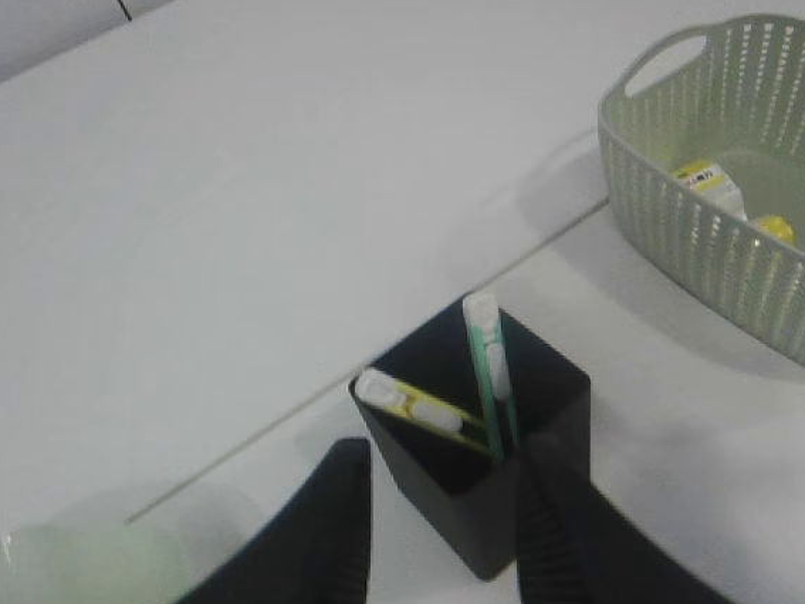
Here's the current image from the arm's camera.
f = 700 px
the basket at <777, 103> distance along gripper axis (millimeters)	374
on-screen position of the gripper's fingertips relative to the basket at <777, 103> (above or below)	below
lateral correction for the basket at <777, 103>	right
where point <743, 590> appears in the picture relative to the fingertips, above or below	below
